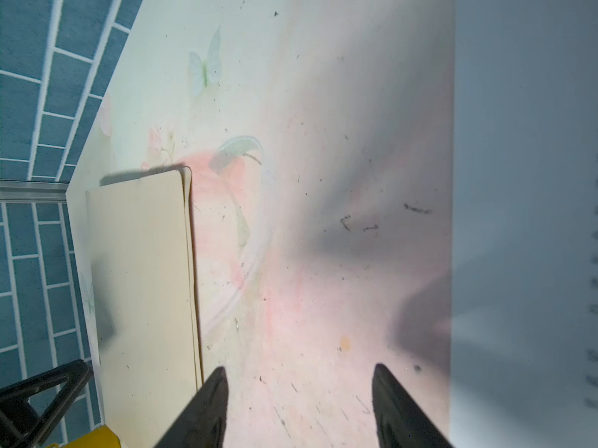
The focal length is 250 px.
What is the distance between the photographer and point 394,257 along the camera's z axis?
103 millimetres

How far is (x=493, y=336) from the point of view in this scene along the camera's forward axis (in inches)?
3.29

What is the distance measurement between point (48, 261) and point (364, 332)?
2.254 feet

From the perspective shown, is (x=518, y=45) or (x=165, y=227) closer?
(x=518, y=45)

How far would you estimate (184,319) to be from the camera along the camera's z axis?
21.2cm

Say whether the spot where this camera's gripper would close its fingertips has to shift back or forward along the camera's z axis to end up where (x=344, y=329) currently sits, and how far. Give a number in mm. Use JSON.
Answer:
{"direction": "forward", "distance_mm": 25}

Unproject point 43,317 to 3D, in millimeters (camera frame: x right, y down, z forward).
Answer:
(-509, 174, 487)

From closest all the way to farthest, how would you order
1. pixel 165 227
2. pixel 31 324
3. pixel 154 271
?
1. pixel 165 227
2. pixel 154 271
3. pixel 31 324

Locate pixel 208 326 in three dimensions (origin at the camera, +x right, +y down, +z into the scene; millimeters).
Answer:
(-70, 75, 192)

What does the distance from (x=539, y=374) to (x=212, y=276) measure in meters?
0.175

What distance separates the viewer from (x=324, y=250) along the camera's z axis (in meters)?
0.123

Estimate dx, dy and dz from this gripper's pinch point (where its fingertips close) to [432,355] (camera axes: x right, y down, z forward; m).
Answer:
(0.053, -0.007, 0.003)

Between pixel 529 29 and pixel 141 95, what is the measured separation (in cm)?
29.3

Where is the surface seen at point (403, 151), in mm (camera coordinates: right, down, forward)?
(41, -26, 100)

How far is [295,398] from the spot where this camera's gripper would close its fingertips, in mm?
61

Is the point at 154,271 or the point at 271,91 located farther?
the point at 154,271

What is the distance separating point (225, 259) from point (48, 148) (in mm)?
493

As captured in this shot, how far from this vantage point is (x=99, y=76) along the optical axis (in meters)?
0.337

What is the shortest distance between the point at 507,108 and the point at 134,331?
1.214 feet

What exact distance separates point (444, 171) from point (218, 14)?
0.172 metres

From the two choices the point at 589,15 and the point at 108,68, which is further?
the point at 108,68

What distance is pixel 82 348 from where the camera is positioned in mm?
515

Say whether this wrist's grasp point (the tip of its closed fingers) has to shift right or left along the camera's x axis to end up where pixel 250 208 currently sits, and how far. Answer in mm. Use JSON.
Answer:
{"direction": "left", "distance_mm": 27}

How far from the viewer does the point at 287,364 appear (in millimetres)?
142

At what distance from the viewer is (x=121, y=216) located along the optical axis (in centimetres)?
29.1

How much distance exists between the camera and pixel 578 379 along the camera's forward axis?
0.235 ft

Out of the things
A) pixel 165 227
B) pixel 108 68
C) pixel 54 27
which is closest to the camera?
pixel 165 227
